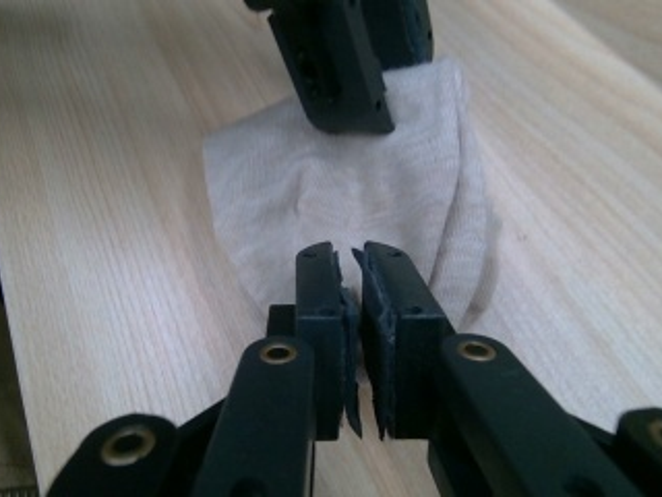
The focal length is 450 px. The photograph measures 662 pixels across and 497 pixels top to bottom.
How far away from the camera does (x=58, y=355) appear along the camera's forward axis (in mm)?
134

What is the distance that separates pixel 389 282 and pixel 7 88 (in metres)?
0.200

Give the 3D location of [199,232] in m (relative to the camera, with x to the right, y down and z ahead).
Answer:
(-0.045, -0.005, 0.151)

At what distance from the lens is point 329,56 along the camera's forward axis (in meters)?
0.115

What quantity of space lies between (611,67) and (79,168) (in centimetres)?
20.7

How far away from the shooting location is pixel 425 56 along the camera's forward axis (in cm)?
14.1

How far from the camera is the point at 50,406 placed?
0.420 ft

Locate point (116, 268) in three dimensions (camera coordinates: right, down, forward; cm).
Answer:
(-7.2, 0.7, 14.7)

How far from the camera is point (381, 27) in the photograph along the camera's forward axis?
137 millimetres

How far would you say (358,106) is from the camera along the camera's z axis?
119mm

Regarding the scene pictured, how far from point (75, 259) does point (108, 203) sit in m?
0.023

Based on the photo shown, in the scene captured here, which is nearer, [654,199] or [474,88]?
[654,199]

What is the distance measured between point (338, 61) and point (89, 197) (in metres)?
0.104

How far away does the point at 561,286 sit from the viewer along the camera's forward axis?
139mm

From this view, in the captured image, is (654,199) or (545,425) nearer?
(545,425)

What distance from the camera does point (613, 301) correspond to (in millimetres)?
137

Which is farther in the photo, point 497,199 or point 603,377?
point 497,199

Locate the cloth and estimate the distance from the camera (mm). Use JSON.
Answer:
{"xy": [358, 195], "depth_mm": 120}
